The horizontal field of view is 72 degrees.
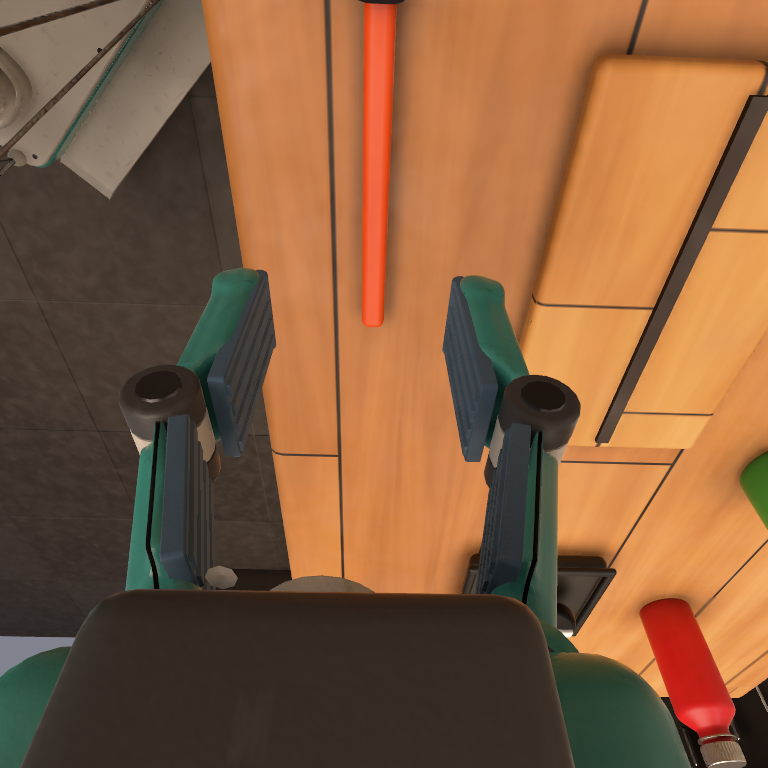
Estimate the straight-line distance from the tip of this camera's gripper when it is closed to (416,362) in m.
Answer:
0.182

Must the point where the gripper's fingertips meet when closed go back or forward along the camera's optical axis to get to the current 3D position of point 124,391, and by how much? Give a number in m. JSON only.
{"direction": "back", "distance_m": 0.037}

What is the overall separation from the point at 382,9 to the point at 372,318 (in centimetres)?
13.5

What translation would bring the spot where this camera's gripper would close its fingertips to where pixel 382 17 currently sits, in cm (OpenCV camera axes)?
(0.6, -12.2, 5.6)

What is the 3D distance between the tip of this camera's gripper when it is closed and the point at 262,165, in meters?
0.144

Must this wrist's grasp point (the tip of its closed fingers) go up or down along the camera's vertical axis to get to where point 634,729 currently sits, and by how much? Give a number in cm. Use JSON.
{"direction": "down", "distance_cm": 4.4}

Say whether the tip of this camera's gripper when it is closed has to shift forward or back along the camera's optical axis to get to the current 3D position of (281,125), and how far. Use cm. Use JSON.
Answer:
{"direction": "forward", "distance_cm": 9.2}

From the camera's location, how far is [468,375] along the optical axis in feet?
0.377

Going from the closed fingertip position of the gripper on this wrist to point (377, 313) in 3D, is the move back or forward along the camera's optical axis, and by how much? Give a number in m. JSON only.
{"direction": "forward", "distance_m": 0.143}

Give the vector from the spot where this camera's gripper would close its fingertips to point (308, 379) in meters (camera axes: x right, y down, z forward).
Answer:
(-0.040, 0.009, 0.189)

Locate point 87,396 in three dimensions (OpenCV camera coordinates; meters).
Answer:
(-0.906, 0.038, 1.608)

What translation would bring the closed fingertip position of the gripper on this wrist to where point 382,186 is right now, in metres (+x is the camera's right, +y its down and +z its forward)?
(0.006, -0.076, 0.098)

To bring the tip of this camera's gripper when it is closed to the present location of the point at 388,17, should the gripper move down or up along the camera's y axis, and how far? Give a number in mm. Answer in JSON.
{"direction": "up", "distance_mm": 123}

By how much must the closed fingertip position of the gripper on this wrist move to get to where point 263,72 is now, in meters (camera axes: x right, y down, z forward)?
(-0.043, -0.116, 0.079)

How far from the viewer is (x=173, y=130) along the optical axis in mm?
1101

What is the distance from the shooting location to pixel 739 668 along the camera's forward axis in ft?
2.071

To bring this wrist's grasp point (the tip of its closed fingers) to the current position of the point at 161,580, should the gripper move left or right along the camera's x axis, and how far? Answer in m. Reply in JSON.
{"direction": "left", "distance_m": 0.027}

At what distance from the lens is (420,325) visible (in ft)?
0.978
